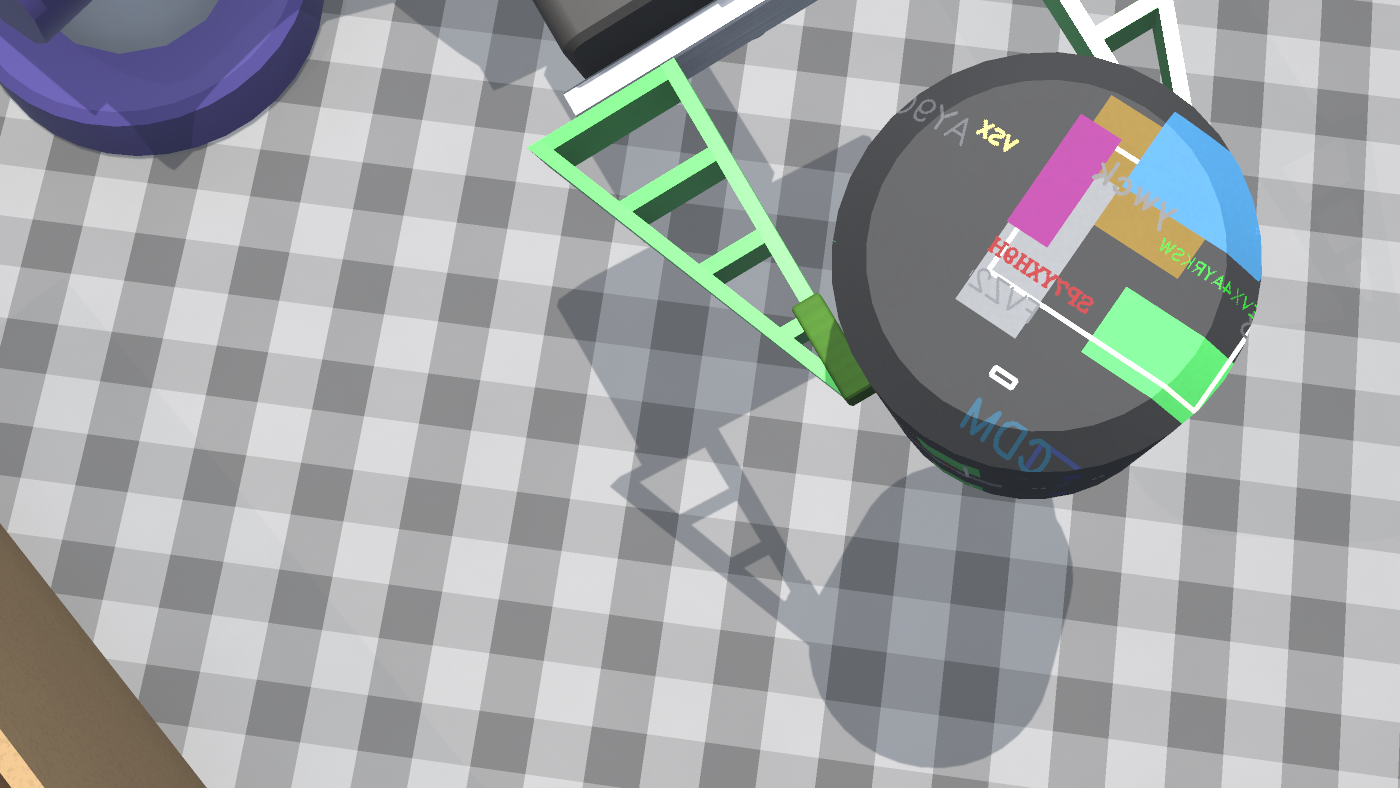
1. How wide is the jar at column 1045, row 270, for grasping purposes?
About 2.6 in
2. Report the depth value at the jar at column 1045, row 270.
About 11.9 in
